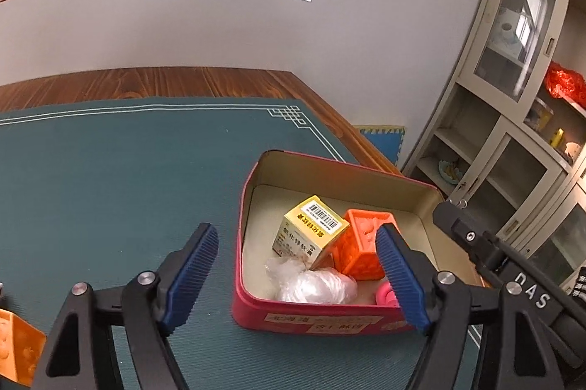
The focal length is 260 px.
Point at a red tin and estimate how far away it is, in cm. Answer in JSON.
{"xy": [317, 316], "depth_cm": 15.6}
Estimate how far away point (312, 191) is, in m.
0.32
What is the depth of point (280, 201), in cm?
30.0
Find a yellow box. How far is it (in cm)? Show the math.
Location: (311, 227)
Edges: (284, 215), (329, 248)
Apparent size = √((329 - 284)² + (248 - 215)²) = 56 px
Real size ≈ 4.7 cm
Distance from the camera = focal length · real size / apparent size = 260 · 4.7 / 56 = 21.8 cm
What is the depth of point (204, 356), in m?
0.14
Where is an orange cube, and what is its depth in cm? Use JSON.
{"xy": [365, 248], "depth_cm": 20.9}
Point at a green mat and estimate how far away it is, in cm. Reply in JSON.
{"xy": [106, 177], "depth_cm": 24.5}
